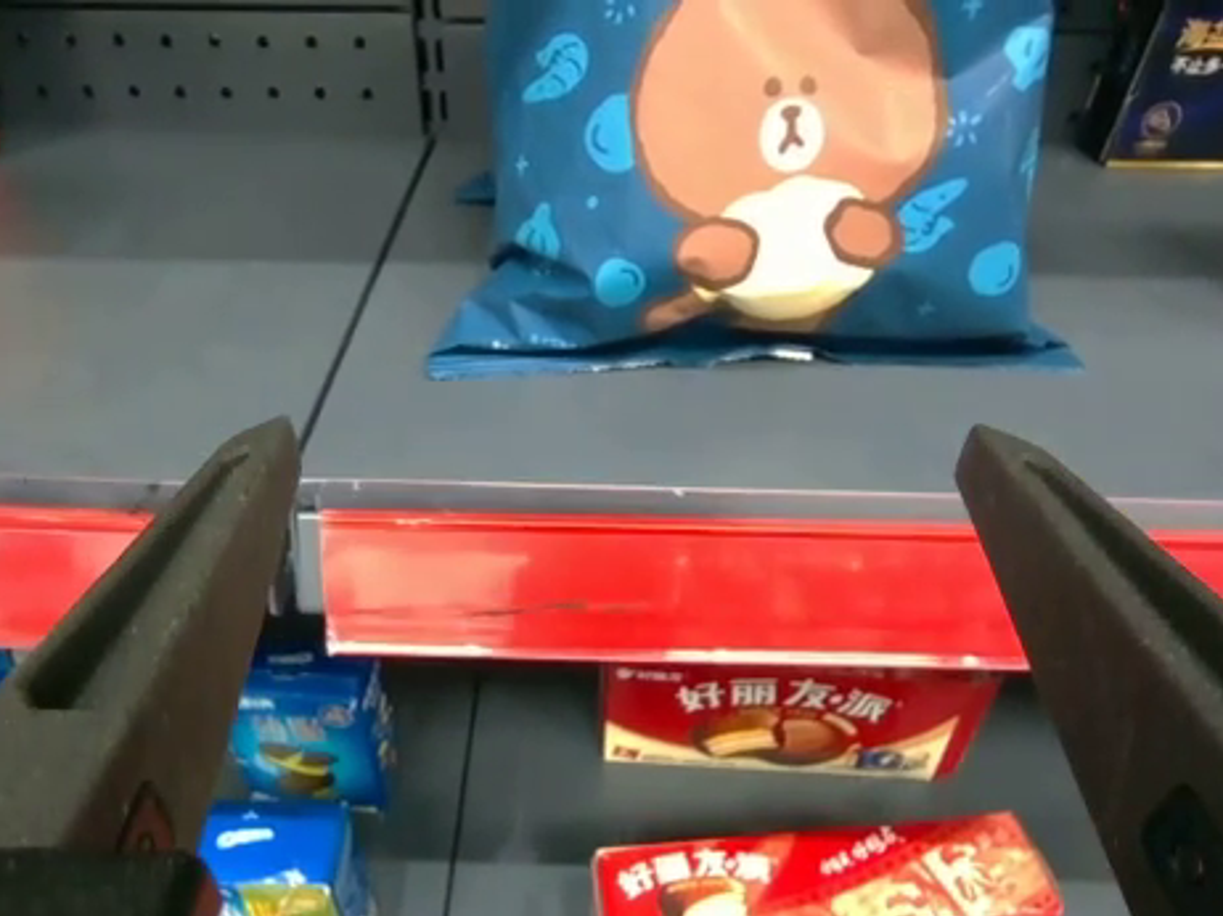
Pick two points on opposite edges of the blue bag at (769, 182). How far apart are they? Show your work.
True span: about 17.2 cm
Edges: (495, 189), (1032, 177)
Span in the image = sqrt((1032 - 495)^2 + (189 - 177)^2) = 537 px
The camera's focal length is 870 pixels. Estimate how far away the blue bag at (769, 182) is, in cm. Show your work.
Depth = focal length * true span / span in the image = 870 * 17.2 / 537 = 27.9 cm
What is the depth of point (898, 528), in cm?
24.3
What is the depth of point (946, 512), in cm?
24.3
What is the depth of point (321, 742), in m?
0.560
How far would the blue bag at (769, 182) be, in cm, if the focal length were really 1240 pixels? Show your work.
Depth = focal length * true span / span in the image = 1240 * 17.2 / 537 = 39.7 cm
